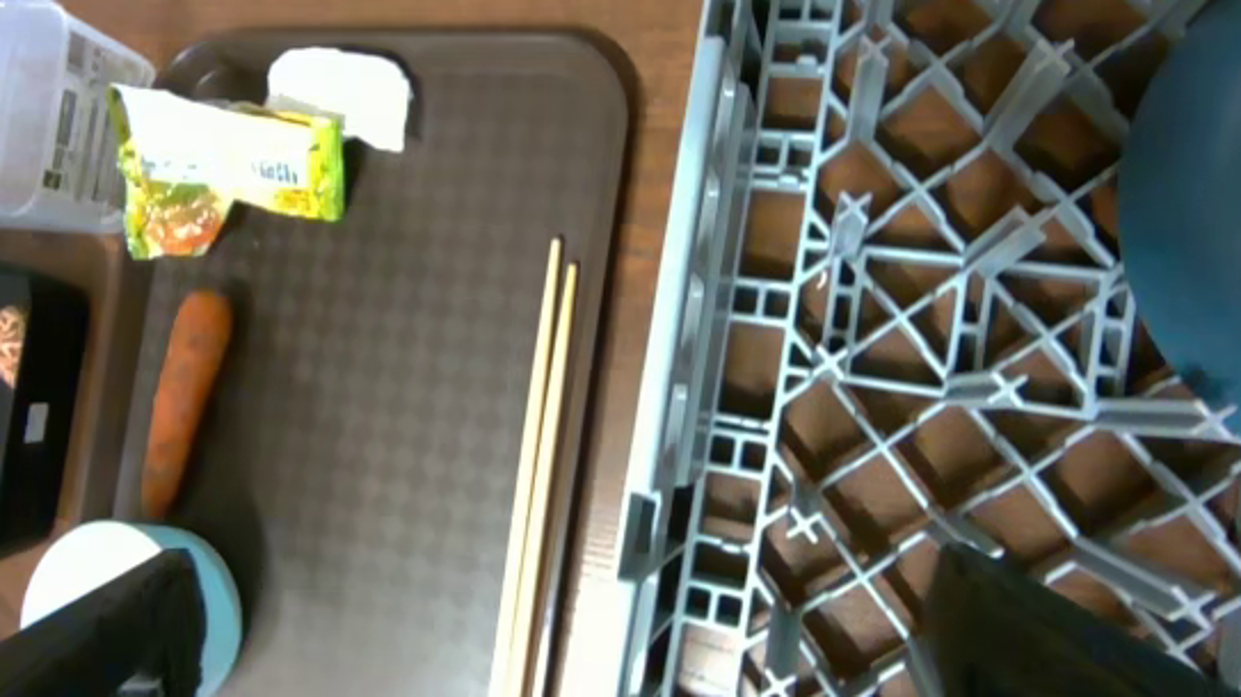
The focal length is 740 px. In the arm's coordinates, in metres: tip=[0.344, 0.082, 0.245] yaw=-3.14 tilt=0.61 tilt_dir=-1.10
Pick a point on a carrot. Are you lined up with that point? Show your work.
Carrot: at (206, 318)
Where the gripper would land if lowered straight down: (744, 480)
Error right in the image ≈ -0.285 m
Error up in the image ≈ 0.078 m
Image right, in the arm's axes = (cos(yaw), sin(yaw)) = (cos(-3.14), sin(-3.14)) = (-1.000, -0.002)
Image up, in the arm's axes = (-sin(yaw), cos(yaw)) = (0.002, -1.000)
Move = error right * image right + error up * image up = -0.285 * (-1.000, -0.002) + 0.078 * (0.002, -1.000) = (0.285, -0.077) m
Goal = tip + move = (0.344, 0.082) + (0.285, -0.077) = (0.629, 0.005) m
Length of the move = sqrt(0.285^2 + (-0.077)^2) = 0.295 m
Lined up (within 0.02 m)? 0.295 >= 0.02, so no
